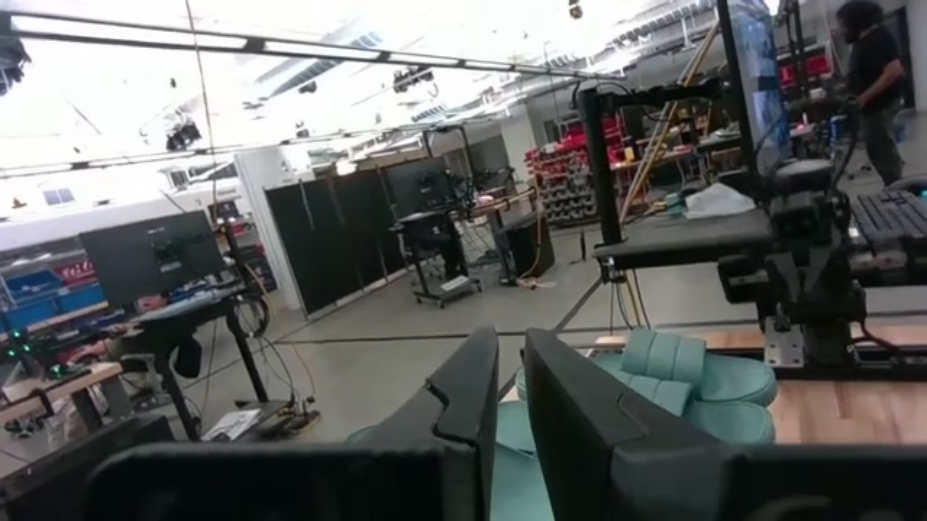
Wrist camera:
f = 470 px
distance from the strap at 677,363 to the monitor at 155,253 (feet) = 10
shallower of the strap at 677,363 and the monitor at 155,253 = strap
